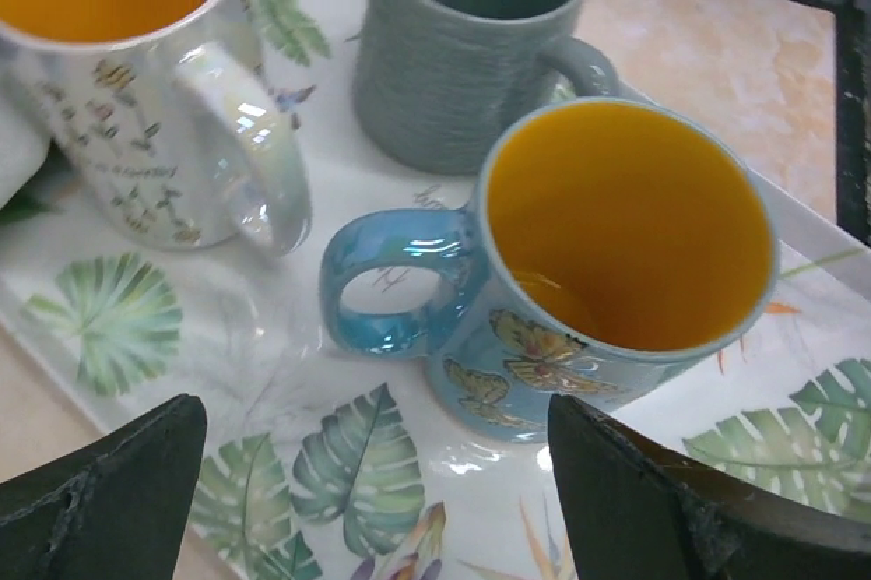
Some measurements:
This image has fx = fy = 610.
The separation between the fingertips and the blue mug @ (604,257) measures 137 mm.
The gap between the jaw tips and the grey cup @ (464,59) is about 167 mm.
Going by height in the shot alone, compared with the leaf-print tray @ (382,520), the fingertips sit higher.
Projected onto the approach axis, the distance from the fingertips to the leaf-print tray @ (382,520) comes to 19 mm.
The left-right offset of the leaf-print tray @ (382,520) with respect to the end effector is 4 mm right.
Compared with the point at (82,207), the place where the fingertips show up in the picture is lower.
